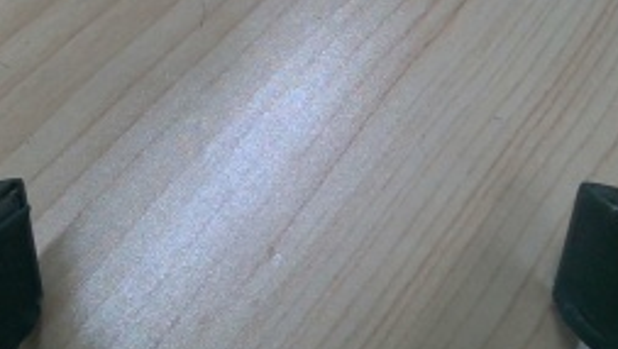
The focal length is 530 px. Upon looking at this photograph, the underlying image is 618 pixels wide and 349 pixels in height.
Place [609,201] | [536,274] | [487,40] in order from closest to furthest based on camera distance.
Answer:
[609,201] < [536,274] < [487,40]

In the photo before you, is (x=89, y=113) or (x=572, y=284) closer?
(x=572, y=284)

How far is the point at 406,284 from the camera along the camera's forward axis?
9.8 centimetres

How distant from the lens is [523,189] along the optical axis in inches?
4.29

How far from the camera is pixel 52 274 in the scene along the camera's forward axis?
9.3 centimetres

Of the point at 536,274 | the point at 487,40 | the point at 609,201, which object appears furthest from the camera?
the point at 487,40

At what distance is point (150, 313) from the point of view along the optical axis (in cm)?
9.2

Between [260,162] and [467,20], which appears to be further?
[467,20]

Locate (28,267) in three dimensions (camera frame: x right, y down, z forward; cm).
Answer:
(-4.3, 1.4, 7.7)

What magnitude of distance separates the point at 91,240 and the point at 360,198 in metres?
0.052

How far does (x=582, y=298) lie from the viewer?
0.083 metres

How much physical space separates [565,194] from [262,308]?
6.4cm

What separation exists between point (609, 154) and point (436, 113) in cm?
3.6

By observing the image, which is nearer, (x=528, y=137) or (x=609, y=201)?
(x=609, y=201)

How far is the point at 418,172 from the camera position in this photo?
10.9 cm

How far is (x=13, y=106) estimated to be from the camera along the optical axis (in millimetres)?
107

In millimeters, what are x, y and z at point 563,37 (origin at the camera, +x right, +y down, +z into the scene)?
(57, -31, 127)

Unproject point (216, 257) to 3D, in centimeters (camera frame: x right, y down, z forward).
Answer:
(-1.8, 1.6, 9.8)

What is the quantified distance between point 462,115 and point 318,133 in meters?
0.031

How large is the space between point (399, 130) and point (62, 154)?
0.069m

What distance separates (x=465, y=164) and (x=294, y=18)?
50mm

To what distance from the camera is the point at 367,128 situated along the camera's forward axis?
0.368 feet

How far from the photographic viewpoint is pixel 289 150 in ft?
0.357
